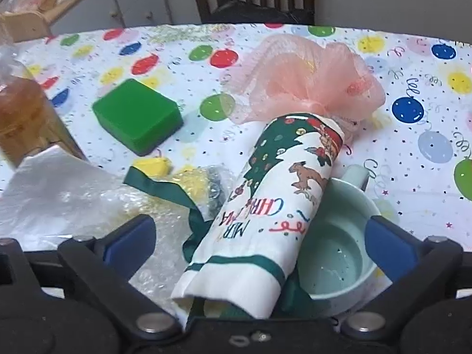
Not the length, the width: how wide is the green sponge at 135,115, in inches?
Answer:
2.9
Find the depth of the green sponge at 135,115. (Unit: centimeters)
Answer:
38.5
